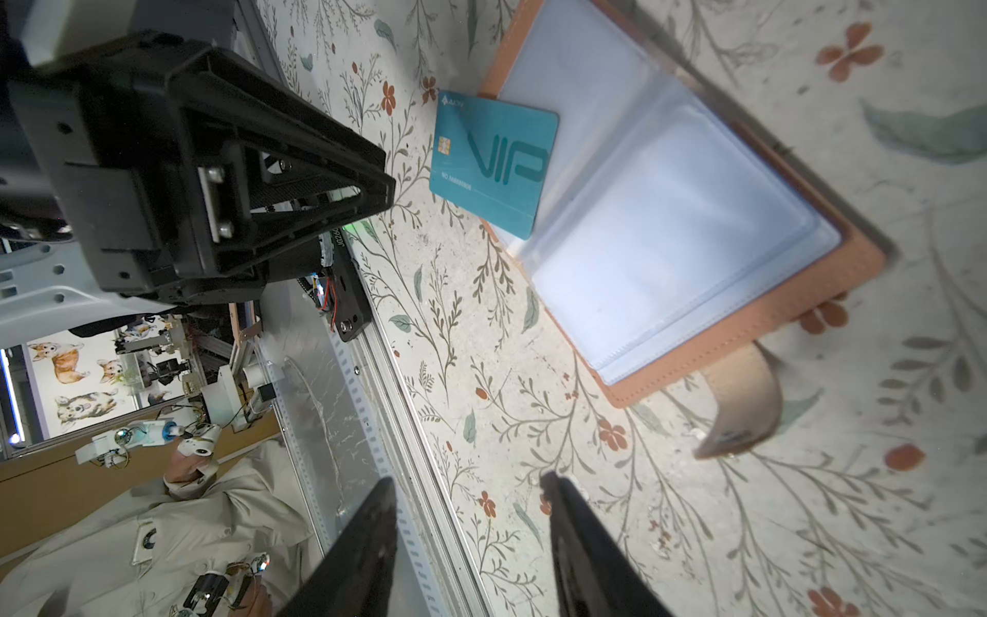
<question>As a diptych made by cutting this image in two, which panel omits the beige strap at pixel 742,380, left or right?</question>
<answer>left</answer>
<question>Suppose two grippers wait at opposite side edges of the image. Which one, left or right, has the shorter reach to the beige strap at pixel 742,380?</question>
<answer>right</answer>
